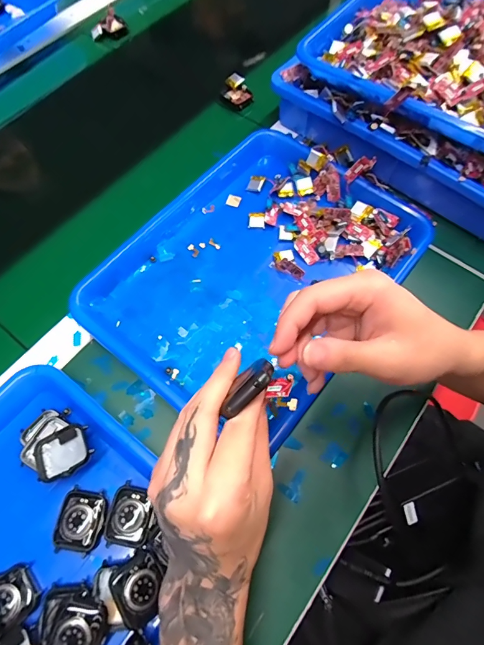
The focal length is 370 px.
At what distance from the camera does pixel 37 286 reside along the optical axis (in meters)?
0.941

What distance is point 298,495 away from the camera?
32.5cm

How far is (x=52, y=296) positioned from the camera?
3.151 feet

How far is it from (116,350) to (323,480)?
0.733 feet

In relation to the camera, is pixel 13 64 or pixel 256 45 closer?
pixel 13 64

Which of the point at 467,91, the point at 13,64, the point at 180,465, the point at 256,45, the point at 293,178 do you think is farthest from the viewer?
the point at 256,45

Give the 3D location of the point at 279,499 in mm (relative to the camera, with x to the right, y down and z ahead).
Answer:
(32, 155, 322)

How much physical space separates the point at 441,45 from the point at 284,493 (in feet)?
1.593

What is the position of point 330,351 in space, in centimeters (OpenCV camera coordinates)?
(5.4, 1.8, 22.4)

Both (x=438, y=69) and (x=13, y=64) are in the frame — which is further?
(x=13, y=64)

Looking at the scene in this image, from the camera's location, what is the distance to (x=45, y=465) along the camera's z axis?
308 millimetres

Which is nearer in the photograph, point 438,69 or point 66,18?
point 438,69

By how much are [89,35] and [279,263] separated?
53.0 centimetres

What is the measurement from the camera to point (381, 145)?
0.414m

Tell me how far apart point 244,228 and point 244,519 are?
1.044 feet

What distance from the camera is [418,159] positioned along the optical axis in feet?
1.298

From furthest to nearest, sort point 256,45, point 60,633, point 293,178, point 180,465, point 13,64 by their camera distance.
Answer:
point 256,45 > point 13,64 > point 293,178 > point 60,633 > point 180,465

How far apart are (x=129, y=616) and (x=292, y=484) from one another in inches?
6.15

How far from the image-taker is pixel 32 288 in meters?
0.938

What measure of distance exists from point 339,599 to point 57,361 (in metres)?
0.373

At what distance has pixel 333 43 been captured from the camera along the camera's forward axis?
43.0cm

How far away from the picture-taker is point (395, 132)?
402mm

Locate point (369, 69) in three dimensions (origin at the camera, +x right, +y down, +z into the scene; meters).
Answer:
(0.135, -0.269, 0.393)
